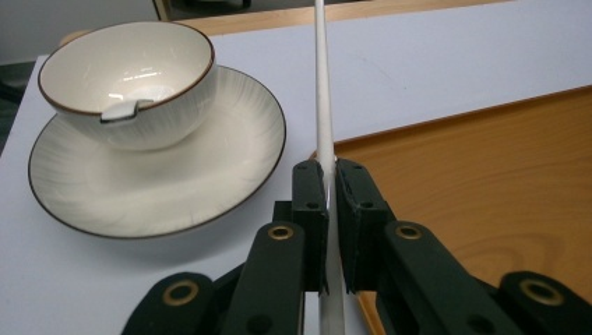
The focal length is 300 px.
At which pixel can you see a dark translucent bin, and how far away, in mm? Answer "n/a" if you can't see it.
n/a

Point to the bowl. Answer "n/a" if you can't see it.
(129, 80)

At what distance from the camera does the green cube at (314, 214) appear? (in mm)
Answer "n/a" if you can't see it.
n/a

